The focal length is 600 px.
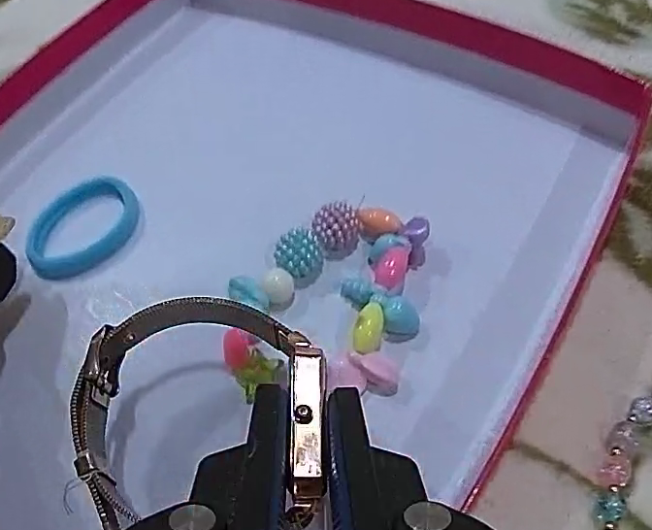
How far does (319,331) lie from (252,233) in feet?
0.134

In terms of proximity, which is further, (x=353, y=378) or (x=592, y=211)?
(x=592, y=211)

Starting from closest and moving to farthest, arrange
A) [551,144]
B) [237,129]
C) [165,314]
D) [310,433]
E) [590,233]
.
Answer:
[310,433], [165,314], [590,233], [551,144], [237,129]

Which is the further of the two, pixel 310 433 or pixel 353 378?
pixel 353 378

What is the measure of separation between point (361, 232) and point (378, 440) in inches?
2.38

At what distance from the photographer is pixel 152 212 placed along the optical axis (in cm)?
19.3

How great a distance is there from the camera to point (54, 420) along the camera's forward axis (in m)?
0.155

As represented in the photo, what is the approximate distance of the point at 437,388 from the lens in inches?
5.85

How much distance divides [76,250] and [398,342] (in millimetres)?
106

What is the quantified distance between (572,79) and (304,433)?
0.474ft

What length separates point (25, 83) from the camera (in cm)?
21.1

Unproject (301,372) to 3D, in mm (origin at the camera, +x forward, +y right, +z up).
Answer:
(124, -5, -22)

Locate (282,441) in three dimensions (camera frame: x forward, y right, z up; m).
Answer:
(0.104, -0.008, -0.031)

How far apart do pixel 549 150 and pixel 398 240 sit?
0.215 ft

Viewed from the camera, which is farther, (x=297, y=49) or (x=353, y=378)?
(x=297, y=49)

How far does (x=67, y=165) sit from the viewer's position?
0.212 m

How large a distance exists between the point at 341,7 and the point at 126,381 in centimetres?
15.8

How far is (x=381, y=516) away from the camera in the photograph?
0.273ft

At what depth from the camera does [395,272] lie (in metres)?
0.160

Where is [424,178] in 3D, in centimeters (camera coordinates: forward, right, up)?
(18.6, 3.1, 2.7)

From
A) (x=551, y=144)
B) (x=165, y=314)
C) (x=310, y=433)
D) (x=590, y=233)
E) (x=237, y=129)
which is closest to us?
(x=310, y=433)

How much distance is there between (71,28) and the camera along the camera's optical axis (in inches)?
8.57

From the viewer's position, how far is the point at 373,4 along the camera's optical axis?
0.209 meters
